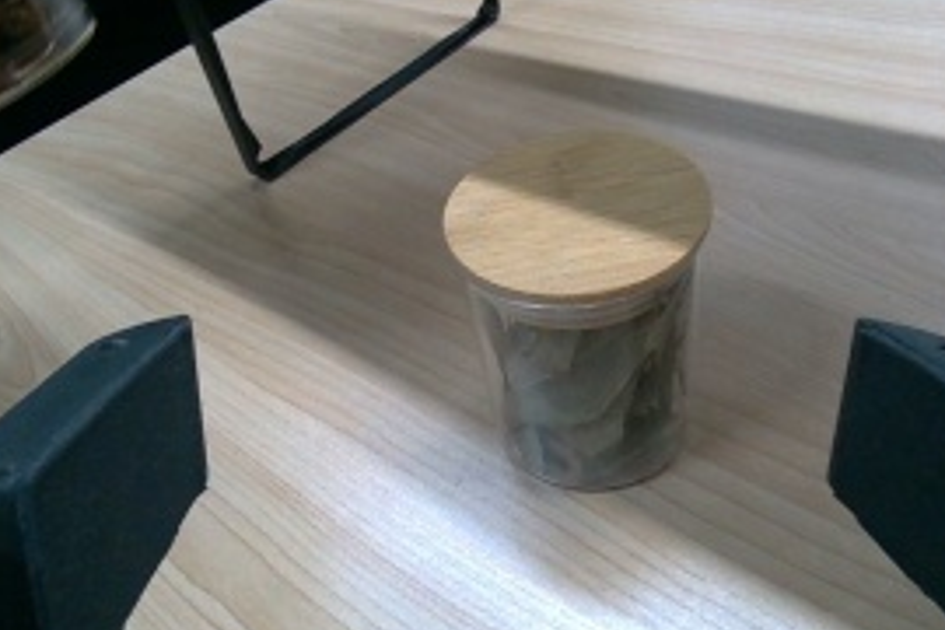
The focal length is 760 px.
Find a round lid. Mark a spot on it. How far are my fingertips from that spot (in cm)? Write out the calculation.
Where the fingertips would meet: pixel (509, 354), depth ≈ 11.2 cm
Round lid: pixel (579, 218), depth ≈ 18.9 cm
Ahead = object depth − fingertip depth = 18.9 − 11.2 = 7.7 cm
Right of the fingertips ≈ 2.3 cm
Down from the fingertips ≈ -2.9 cm
Distance = √(ahead² + right² + down²) = √(7.7² + 2.3² + (-2.9)²) = 8.5 cm
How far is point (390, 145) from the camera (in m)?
0.395
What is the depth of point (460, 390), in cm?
26.9
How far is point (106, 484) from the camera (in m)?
0.076
